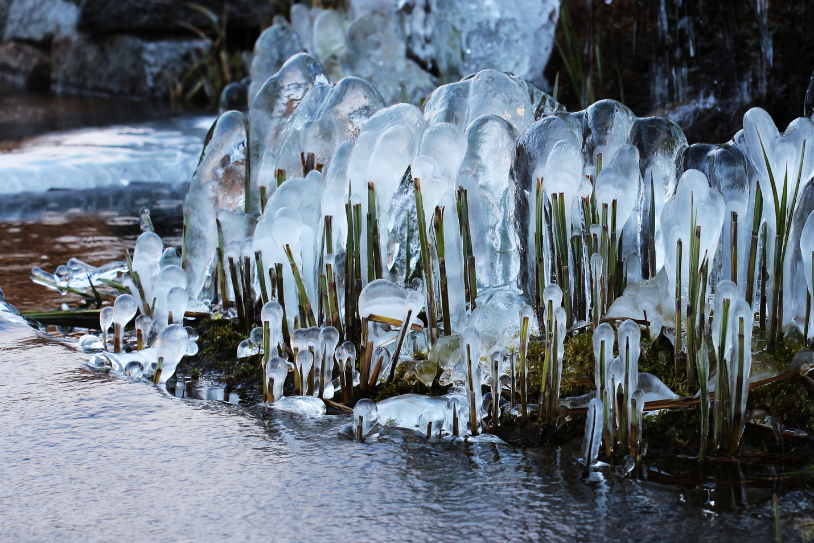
Prompt: Depth of the gray rock seen at (123, 65) from the viewer? [meters] Number only.
Response: 2.54

Prompt: The gray rock seen at (123, 65) — how long is it? [meters] Number only.
Response: 0.27

